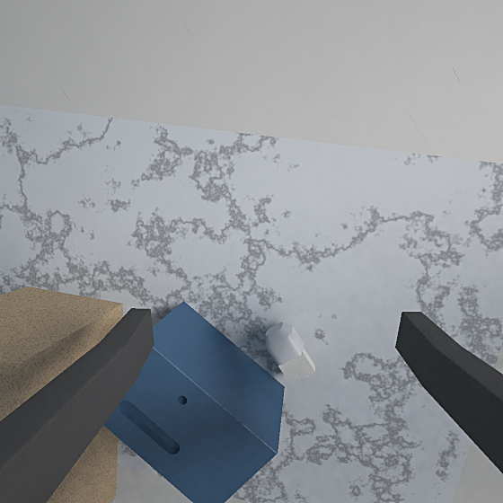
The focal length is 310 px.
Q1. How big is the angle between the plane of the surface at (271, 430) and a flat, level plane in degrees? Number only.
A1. 90

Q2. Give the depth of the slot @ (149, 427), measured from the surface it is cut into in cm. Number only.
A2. 0.4

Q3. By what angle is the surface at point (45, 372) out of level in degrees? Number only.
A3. 90

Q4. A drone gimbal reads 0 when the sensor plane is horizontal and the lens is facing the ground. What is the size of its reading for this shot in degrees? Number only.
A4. 14

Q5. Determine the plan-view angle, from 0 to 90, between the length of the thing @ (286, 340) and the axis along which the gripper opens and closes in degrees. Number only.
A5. 56

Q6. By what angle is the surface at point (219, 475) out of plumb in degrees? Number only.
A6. 90

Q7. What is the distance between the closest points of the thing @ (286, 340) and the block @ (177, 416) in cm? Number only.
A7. 1.3

